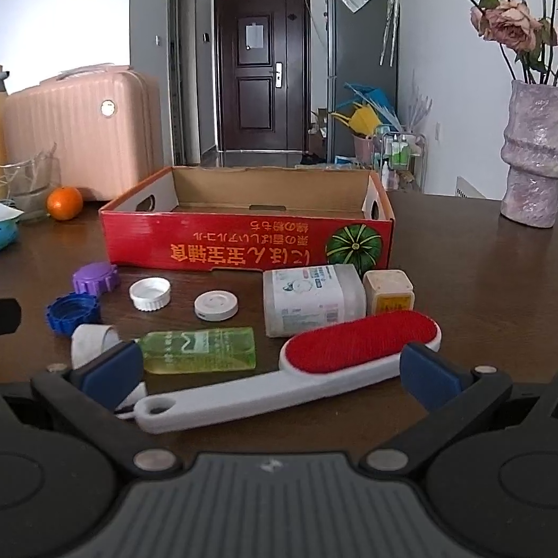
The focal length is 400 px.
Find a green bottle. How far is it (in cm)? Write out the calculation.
Pixel: (219, 348)
Endpoints: (195, 331), (197, 372)
Apparent span = sqrt((197 - 195)**2 + (372 - 331)**2) = 41 px
True span ~ 3.1 cm
Distance = focal length * true span / apparent span = 400 * 3.1 / 41 = 30.2 cm
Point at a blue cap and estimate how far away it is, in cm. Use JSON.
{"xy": [69, 312], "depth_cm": 35.1}
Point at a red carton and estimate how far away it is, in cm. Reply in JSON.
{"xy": [187, 218], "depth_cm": 41.3}
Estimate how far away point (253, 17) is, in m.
4.25
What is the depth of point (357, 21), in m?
2.67
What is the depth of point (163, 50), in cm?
315.7
